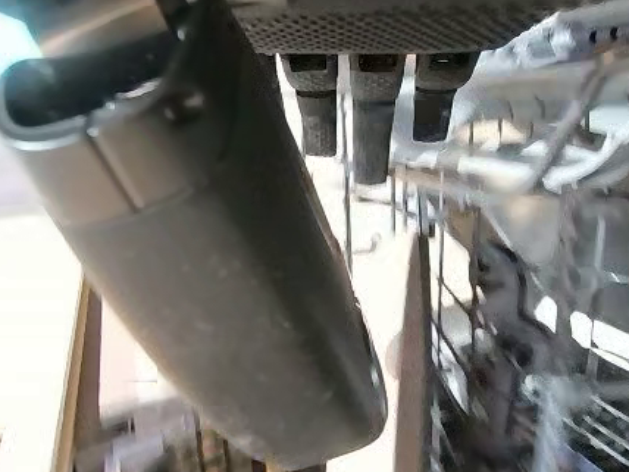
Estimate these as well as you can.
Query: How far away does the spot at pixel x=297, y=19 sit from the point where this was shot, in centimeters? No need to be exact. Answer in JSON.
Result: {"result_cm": 6}
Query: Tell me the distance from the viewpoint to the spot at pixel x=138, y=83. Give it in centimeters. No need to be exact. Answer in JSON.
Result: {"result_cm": 5}
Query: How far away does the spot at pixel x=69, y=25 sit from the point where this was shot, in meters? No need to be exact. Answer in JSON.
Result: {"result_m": 0.05}
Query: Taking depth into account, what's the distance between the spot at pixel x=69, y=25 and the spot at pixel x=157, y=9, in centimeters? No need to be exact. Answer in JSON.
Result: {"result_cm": 1}
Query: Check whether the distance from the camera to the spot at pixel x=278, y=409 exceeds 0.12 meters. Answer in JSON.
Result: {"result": false}
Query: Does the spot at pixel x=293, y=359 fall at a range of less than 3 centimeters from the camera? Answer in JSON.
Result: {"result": false}
